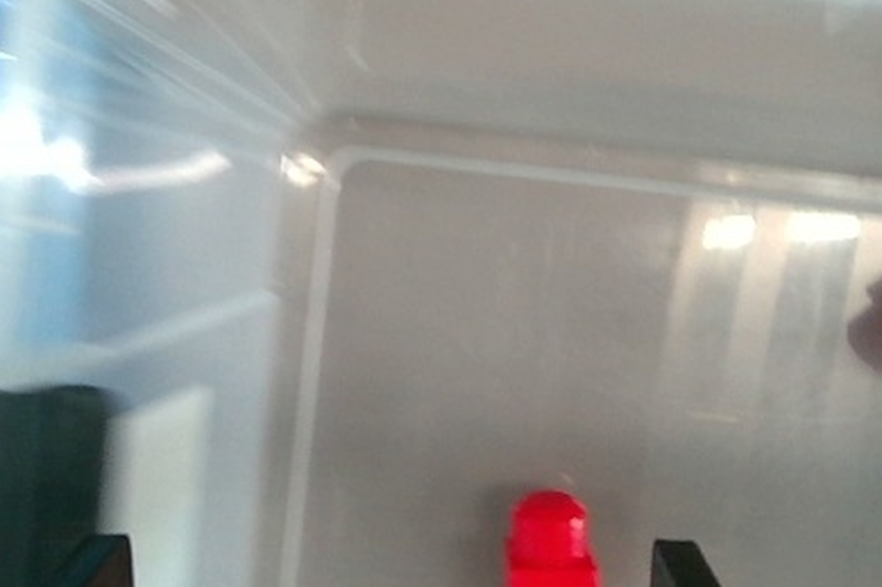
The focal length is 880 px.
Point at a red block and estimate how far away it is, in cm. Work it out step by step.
Position in the image: (552, 583)
Opposite edges: (506, 581), (599, 581)
Span in pixels = 599 − 506 = 93 px
Physical span ≈ 3.2 cm
Distance from the camera = focal length × physical span / span in pixels = 880 × 3.2 / 93 = 30.3 cm
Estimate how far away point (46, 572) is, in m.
0.173
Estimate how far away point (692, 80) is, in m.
0.240
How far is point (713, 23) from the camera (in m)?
0.188
